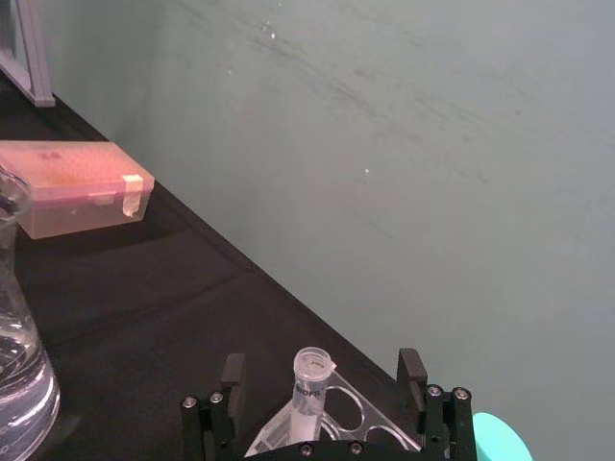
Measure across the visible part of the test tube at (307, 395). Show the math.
Actual span ≈ 1.6 cm
Opposite edges: (293, 395), (325, 397)
Apparent span = √((325 - 293)² + (397 - 395)²) = 32 px
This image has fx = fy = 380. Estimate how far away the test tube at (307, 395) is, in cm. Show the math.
Depth = focal length × actual span / apparent span = 380 × 1.6 / 32 = 19.0 cm
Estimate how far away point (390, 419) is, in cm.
33.3
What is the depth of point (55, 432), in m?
0.225
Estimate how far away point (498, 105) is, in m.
0.584
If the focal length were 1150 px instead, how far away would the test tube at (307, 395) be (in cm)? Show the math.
Depth = focal length × actual span / apparent span = 1150 × 1.6 / 32 = 57.5 cm
